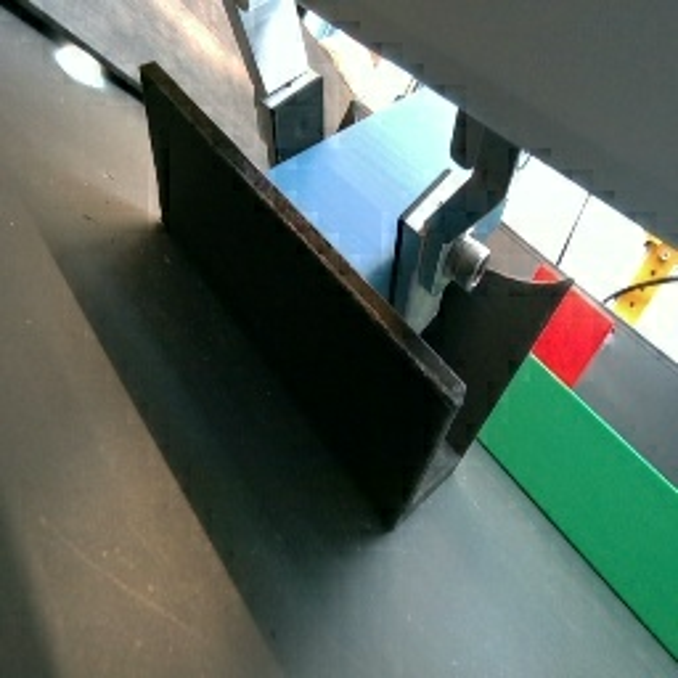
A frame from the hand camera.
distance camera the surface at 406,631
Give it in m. 0.085
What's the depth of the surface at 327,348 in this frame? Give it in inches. 4.0
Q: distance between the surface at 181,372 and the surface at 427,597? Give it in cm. 7.2
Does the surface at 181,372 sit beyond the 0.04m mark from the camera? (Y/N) Y.
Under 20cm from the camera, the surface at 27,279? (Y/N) Y.
